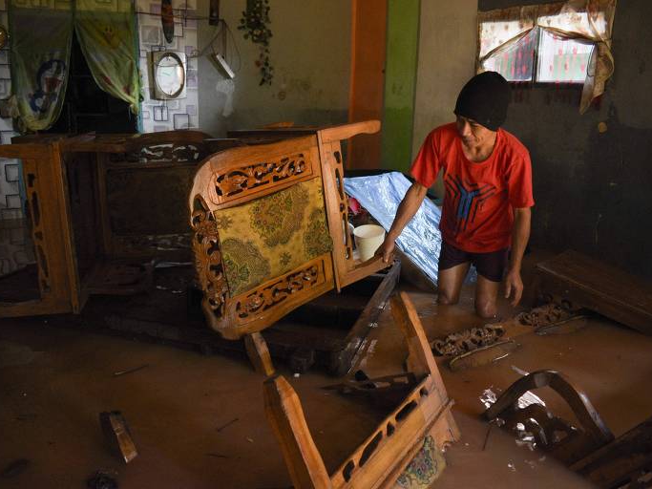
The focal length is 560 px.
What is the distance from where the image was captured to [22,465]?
239cm

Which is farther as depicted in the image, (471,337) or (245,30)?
(245,30)

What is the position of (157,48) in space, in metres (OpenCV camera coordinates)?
(-2.32, -2.69, 7.67)

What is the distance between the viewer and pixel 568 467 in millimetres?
2401

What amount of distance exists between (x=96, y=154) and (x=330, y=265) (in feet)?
6.31

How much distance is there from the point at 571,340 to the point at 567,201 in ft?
7.56

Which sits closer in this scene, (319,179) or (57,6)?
(319,179)

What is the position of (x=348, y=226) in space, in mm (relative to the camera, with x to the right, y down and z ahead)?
(154, -119, 3766)

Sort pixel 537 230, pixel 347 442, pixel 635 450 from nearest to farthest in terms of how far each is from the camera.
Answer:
1. pixel 635 450
2. pixel 347 442
3. pixel 537 230

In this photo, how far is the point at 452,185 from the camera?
12.3ft

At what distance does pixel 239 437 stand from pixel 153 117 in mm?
6271

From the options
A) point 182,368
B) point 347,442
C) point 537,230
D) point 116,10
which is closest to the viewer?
point 347,442

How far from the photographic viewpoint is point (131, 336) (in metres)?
3.55

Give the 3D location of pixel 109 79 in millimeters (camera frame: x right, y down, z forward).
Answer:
(-2859, -2172, 7387)

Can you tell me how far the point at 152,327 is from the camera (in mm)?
3441

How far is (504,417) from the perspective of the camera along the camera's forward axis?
270 cm

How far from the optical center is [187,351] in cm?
345

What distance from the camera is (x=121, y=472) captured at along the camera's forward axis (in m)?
2.37

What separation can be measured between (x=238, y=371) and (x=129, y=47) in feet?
18.7

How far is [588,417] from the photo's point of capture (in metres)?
2.20

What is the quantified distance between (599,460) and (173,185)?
127 inches

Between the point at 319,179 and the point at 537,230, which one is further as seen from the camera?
the point at 537,230

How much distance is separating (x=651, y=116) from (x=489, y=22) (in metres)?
2.26
